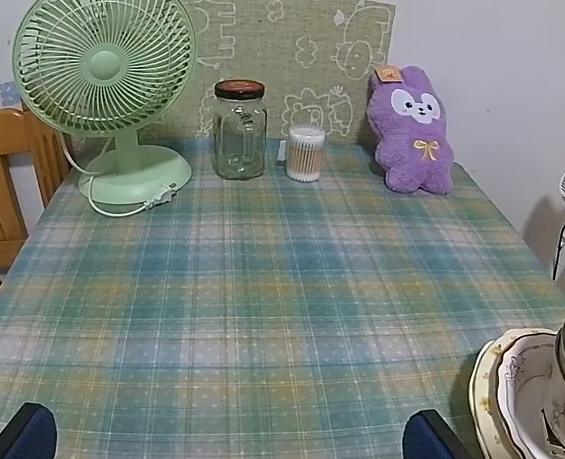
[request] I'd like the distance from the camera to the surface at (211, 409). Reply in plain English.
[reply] Around 32.3cm.
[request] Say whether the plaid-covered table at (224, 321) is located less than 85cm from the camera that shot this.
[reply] yes
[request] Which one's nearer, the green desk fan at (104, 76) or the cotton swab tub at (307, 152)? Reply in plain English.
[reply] The green desk fan, it seems.
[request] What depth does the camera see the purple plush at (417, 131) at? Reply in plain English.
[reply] Roughly 65.0cm from the viewpoint.
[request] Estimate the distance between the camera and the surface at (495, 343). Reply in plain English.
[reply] That's 35.6cm.
